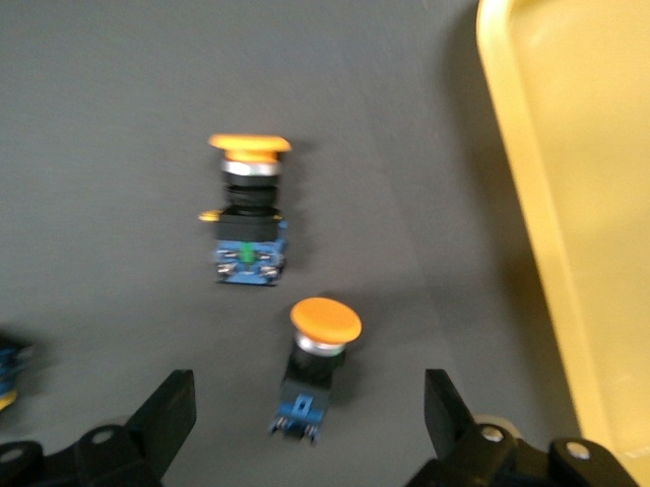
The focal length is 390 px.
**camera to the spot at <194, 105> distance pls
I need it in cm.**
Roughly 21.8 cm

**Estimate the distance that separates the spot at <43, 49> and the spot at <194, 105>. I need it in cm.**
Roughly 8.5 cm

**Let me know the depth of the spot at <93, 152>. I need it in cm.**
Roughly 22.4 cm

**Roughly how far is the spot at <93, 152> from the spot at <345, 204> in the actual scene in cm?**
Roughly 14.8 cm

